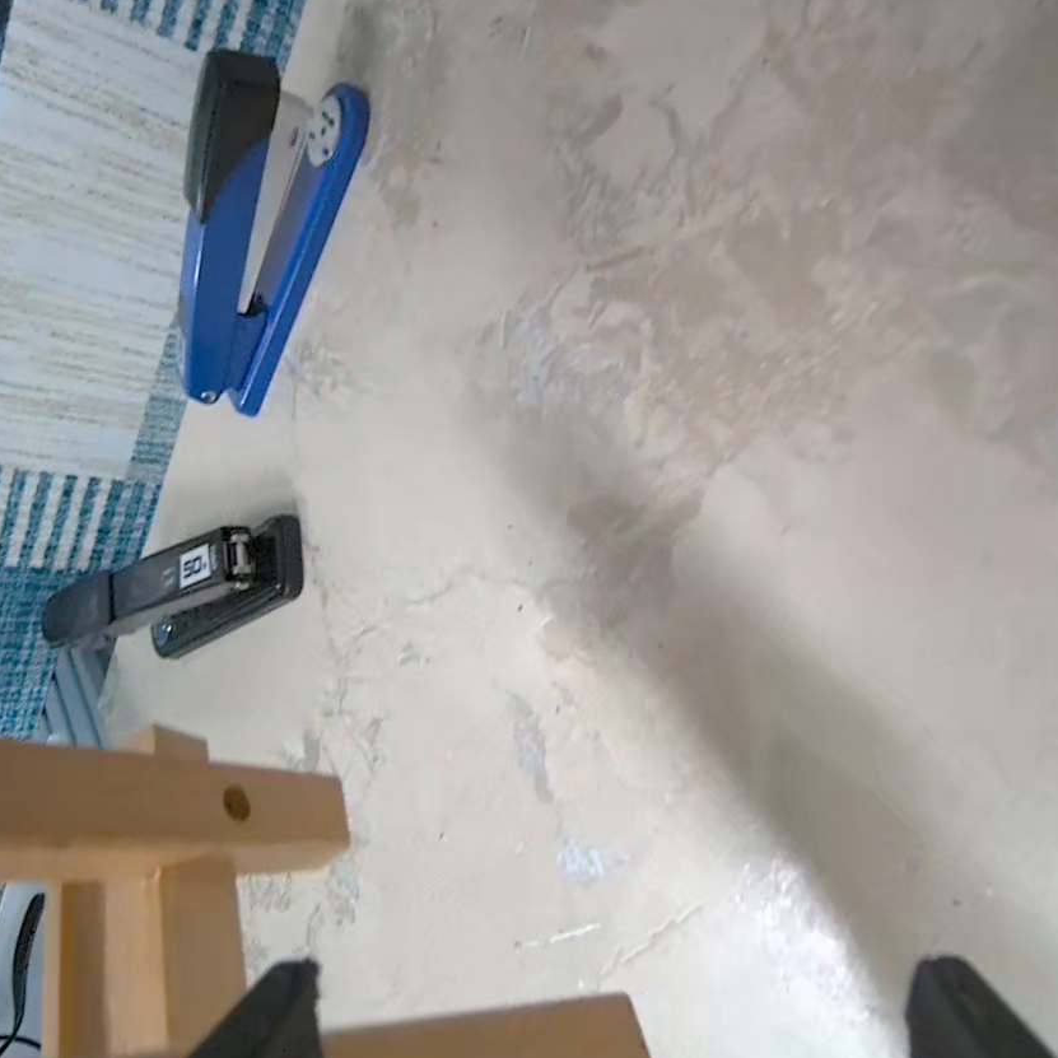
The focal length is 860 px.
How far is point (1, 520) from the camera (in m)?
0.542
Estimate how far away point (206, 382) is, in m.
0.409
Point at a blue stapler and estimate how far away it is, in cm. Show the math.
Pixel: (275, 150)
Edge pixels: (202, 401), (286, 94)
Size in pixels = sqrt((286 - 202)^2 + (401 - 94)^2) = 318 px
Physical size ≈ 13.7 cm
Distance from the camera = focal length * physical size / size in pixels = 860 * 13.7 / 318 = 37.1 cm
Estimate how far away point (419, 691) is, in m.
0.324
